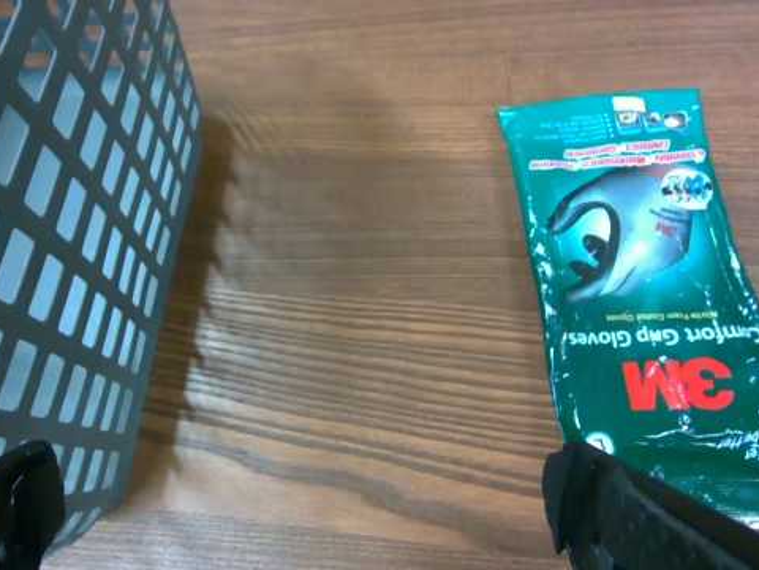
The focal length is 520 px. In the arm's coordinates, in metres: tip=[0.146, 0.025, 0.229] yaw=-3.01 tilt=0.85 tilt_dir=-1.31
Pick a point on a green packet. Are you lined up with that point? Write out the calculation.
Green packet: pixel (652, 285)
Where the gripper would land if it went straight down: (362, 486)
Gap right in the image ≈ 0.189 m
Gap up in the image ≈ 0.121 m
Image right, in the arm's axes = (cos(yaw), sin(yaw)) = (cos(-3.01), sin(-3.01)) = (-0.991, -0.131)
Image up, in the arm's axes = (-sin(yaw), cos(yaw)) = (0.131, -0.991)
Move = gap right × image right + gap up × image up = 0.189 × (-0.991, -0.131) + 0.121 × (0.131, -0.991) = (-0.171, -0.145) m
Target = tip + move = (0.146, 0.025) + (-0.171, -0.145) = (-0.025, -0.120) m
Length of the move = √((-0.171)² + (-0.145)²) = 0.224 m
Lined up (within 0.02 m)? 0.224 ≥ 0.02, so no
